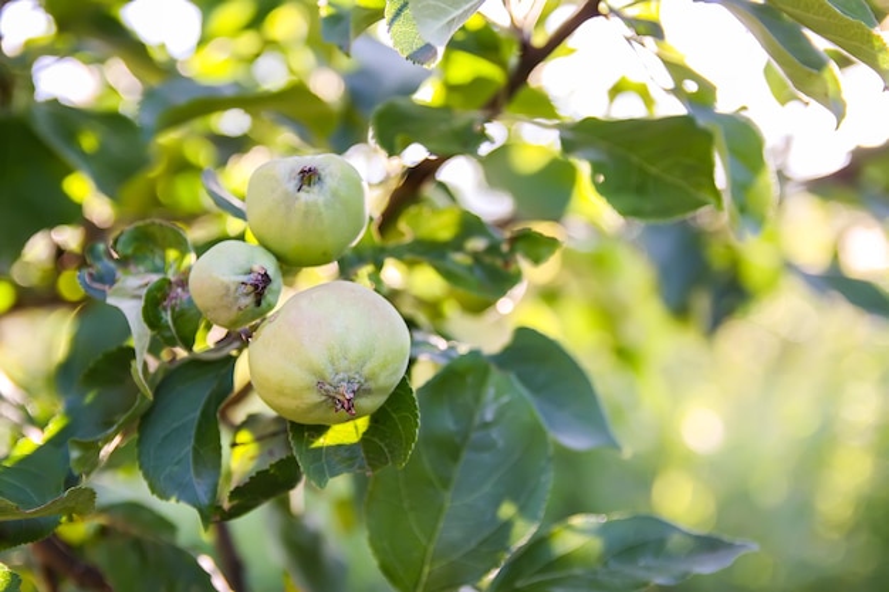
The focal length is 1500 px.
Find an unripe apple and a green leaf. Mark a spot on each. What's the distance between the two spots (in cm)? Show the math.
Unripe apple: at (330, 354), depth ≈ 37.2 cm
Green leaf: at (233, 97), depth ≈ 57.7 cm
Offset in the image plane ≈ 10.5 cm
Depth offset = 57.7 - 37.2 = 20.5 cm
Distance = √(offset in the image plane² + depth offset²) = √(10.5² + 20.5²) = 23.0 cm
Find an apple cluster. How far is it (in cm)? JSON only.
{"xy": [314, 322], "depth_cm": 37.4}
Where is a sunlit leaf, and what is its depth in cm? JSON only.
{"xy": [186, 433], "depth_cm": 42.1}
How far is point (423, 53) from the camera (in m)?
0.39
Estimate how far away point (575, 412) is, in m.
0.51
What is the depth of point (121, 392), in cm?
45.3
